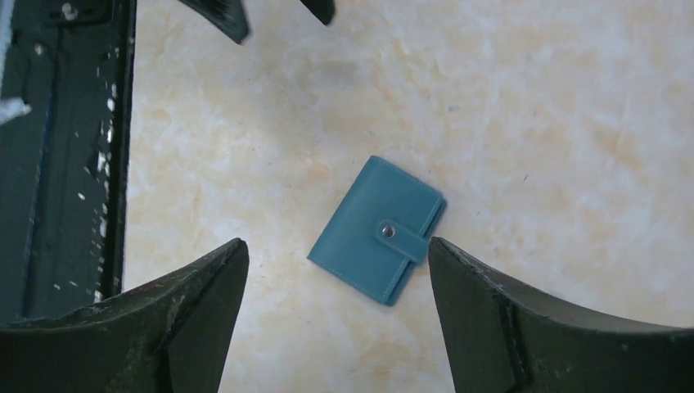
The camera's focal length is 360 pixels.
The along-axis distance from the fingertips to the card holder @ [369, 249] works out to 7.2 centimetres.
Relative to my fingers, the card holder is on my right.
